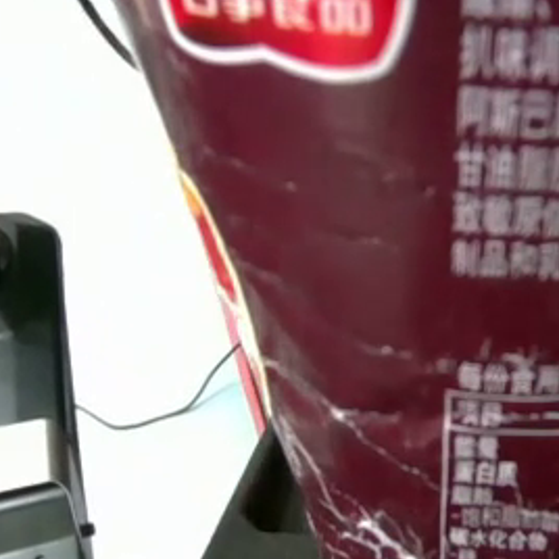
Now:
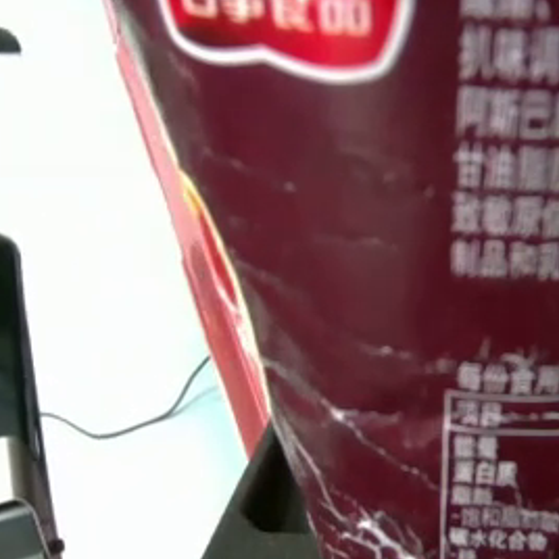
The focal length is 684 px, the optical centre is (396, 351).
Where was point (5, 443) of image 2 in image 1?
[42, 425]
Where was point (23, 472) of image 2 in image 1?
[59, 454]
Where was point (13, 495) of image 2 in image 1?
[49, 476]
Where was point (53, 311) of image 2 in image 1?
[78, 302]
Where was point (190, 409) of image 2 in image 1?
[210, 403]
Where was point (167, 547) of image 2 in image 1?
[182, 540]
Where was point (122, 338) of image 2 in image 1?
[144, 331]
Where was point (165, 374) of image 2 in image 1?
[186, 368]
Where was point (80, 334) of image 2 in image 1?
[104, 326]
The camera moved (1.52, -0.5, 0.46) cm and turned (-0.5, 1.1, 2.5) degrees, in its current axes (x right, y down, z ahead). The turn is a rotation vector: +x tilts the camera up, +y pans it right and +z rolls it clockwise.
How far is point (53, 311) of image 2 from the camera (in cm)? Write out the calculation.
Same point in image 1: (78, 302)
Lens distortion: small
Without the rotation = (78, 302) rotated by (0.5, -1.1, -2.5) degrees = (60, 310)
Parallax in x = 60 − 53 = 7 px, too small to triangulate
Depth ≈ 150.2 cm
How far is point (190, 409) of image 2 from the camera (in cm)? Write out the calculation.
Same point in image 1: (210, 403)
Lens distortion: small
Without the rotation = (210, 403) rotated by (0.5, -1.1, -2.5) degrees = (198, 406)
Parallax in x = 198 − 190 = 8 px, too small to triangulate
Depth ≈ 136.0 cm
